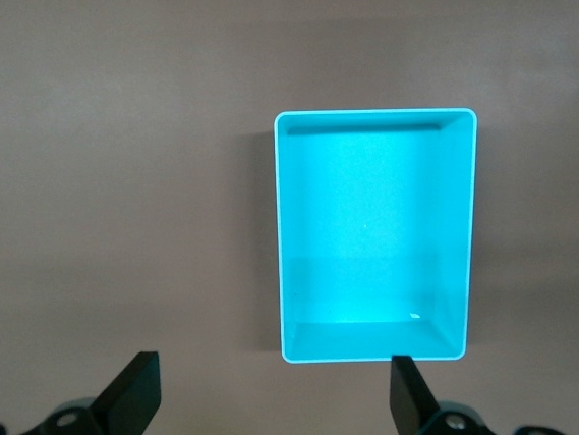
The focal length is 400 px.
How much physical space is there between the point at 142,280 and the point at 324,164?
0.32 metres

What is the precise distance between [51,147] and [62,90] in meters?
0.08

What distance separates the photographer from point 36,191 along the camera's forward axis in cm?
59.1

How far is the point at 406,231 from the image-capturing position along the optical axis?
1.870ft

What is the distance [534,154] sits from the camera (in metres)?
0.55

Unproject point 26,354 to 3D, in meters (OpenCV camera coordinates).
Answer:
(-0.412, 0.214, 0.629)

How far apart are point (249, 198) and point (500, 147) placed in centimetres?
36.6

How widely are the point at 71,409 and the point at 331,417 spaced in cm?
58.6

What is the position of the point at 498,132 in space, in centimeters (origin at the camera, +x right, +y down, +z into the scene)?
(29.6, -12.0, 54.5)

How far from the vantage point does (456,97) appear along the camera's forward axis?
541 millimetres

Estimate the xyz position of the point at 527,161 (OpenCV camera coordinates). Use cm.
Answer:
(34.2, -8.0, 54.8)

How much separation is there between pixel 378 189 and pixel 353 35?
21.6 cm

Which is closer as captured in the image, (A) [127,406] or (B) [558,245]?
(A) [127,406]

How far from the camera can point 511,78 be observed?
533mm

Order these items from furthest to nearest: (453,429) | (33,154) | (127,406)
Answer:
(33,154)
(127,406)
(453,429)

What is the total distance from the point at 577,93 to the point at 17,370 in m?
0.94

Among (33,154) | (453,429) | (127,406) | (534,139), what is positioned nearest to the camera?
(453,429)

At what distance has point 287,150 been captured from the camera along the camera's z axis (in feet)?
1.83

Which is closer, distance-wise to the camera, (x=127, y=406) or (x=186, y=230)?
(x=127, y=406)

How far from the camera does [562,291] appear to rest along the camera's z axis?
1.875ft

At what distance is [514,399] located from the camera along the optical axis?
1.965 ft

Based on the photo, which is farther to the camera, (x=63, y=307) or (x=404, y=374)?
(x=63, y=307)

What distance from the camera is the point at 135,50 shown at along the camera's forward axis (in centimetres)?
55.5
